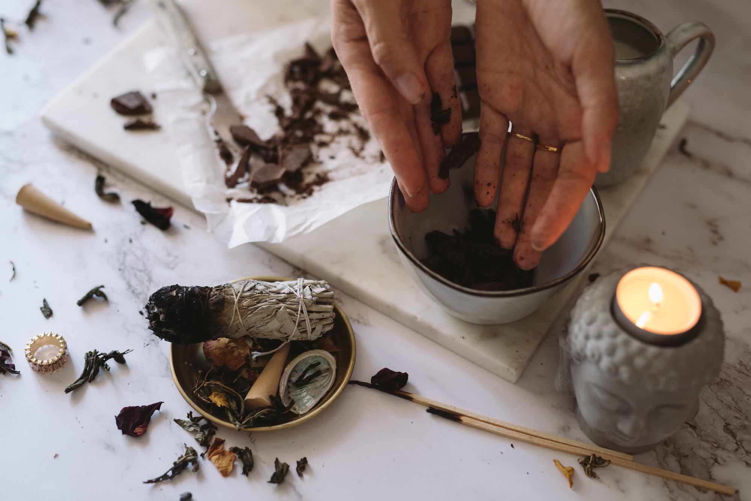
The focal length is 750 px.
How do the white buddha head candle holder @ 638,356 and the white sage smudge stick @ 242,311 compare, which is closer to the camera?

white buddha head candle holder

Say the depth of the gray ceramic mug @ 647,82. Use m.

0.453

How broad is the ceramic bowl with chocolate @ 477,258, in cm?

11.4

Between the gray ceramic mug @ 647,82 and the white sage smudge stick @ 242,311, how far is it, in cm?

27.7

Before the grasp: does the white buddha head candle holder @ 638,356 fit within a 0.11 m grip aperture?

Yes.

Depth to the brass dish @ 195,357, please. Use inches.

17.6

